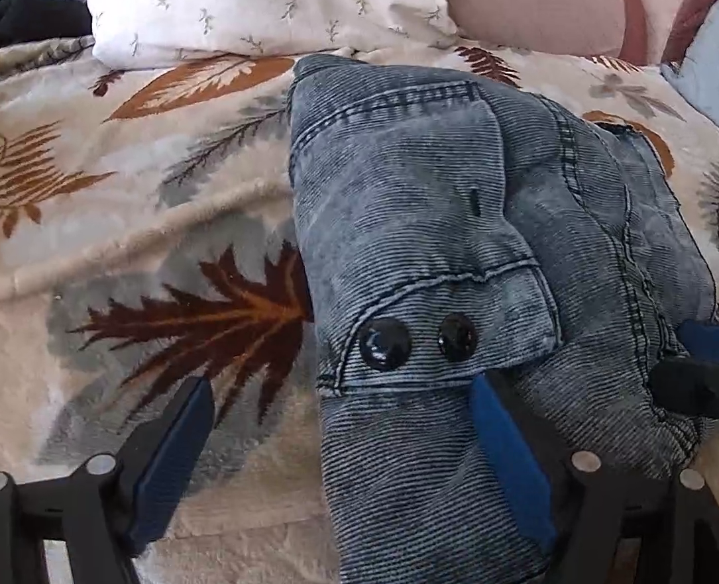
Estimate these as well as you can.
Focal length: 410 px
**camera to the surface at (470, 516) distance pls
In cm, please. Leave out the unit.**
8.3

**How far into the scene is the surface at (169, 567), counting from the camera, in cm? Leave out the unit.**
9.2

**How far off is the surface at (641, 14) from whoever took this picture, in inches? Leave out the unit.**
17.6

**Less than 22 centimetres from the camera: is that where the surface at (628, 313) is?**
yes

